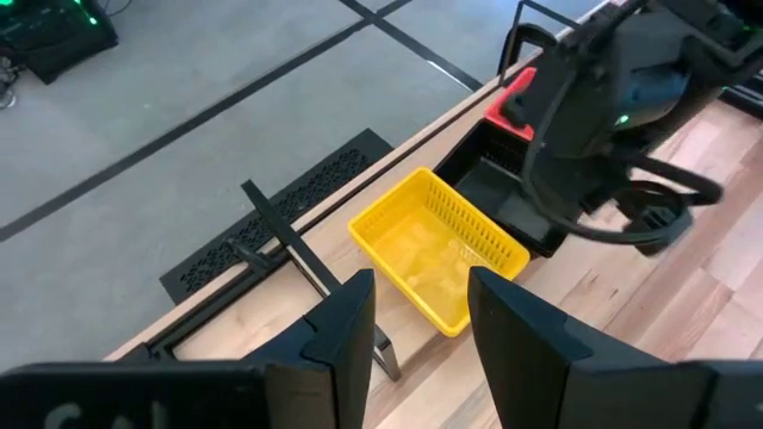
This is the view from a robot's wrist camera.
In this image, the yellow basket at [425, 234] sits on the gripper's right.
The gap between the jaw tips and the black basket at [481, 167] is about 0.429 m.
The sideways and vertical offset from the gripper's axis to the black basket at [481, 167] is 0.116 m to the right and 0.056 m down.
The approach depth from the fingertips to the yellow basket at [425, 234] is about 0.330 m.
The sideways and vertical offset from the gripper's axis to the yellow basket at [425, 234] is 0.036 m to the right and 0.120 m down.
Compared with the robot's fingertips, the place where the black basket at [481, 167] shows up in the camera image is higher.
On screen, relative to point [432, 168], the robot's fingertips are lower.
